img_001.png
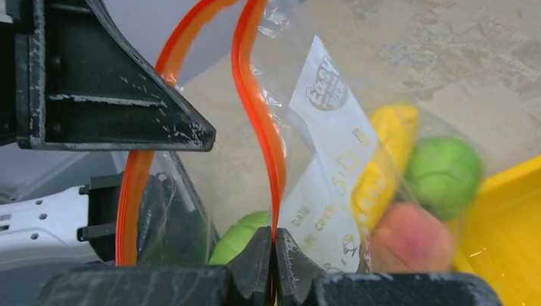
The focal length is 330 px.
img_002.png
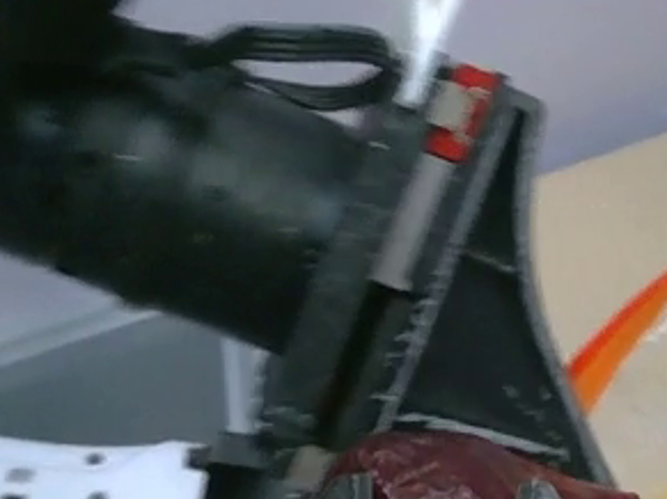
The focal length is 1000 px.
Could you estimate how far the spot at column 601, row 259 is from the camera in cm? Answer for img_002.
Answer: 58.9
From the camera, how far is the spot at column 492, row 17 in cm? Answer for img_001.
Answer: 45.3
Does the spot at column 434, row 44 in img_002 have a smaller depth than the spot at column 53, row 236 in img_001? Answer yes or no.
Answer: yes
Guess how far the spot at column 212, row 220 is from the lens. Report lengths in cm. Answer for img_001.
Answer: 44.2
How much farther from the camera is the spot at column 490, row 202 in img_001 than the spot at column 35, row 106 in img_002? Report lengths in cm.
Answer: 11.4
